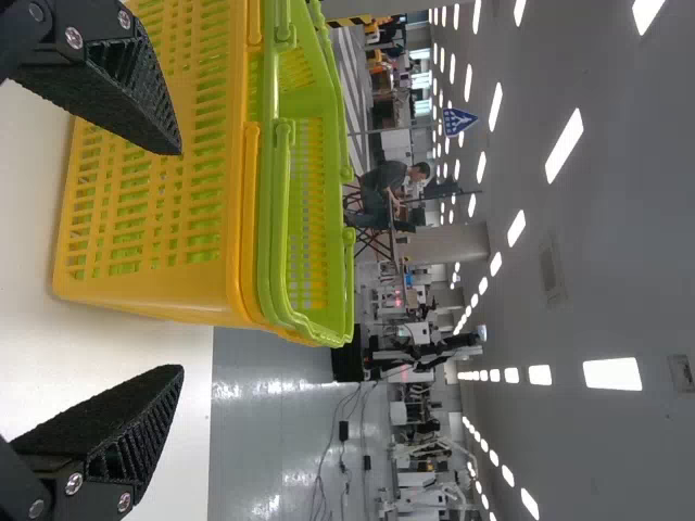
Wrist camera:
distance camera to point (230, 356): 2.21 meters
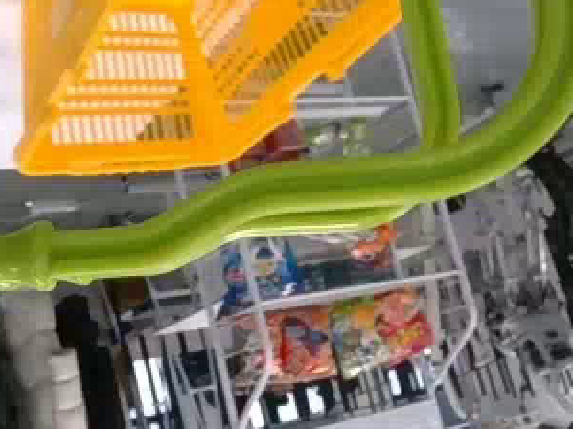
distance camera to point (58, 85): 0.61 meters
